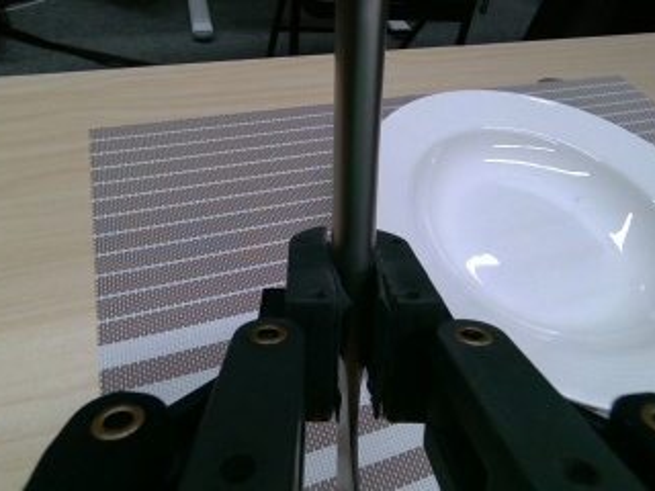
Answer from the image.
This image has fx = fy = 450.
Q: Check if the surface at (58, 365) is closer to camera than the surface at (455, 205).
A: Yes.
Q: What depth would a depth sensor at the camera report for the surface at (568, 54), in centimeters?
A: 43 cm.
Q: Please report the distance between the lens and the plate at (539, 205). [centimeters]
A: 28 cm.
Q: what's the real distance the plate at (539, 205) to the surface at (287, 150)
[centimeters]
A: 16 cm.
Q: In this picture, how far from the camera is the surface at (273, 95), in centimeters?
A: 32 cm.
Q: Is the surface at (279, 273) less than 40 cm away from where the picture was taken?
A: Yes.
Q: How far does the surface at (627, 62) lie from the point of view of this shot, in centimeters?
A: 44 cm.
